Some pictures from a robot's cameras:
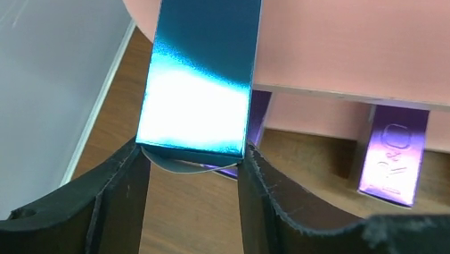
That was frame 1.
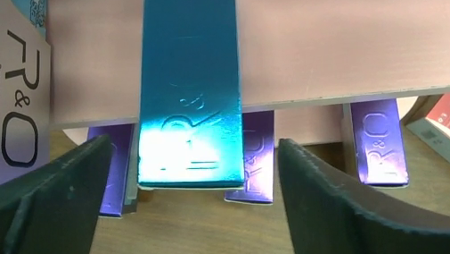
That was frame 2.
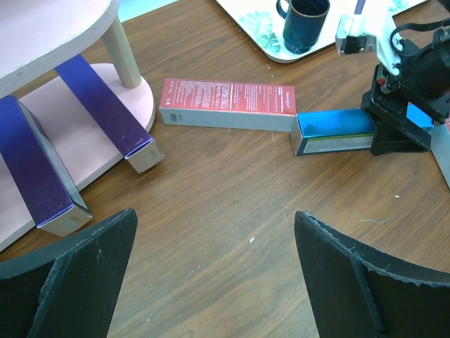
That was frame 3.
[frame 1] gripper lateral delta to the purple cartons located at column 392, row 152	right: 15 centimeters
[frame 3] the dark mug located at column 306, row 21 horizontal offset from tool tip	right: 13 centimeters
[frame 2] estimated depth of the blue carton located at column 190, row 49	14 centimeters
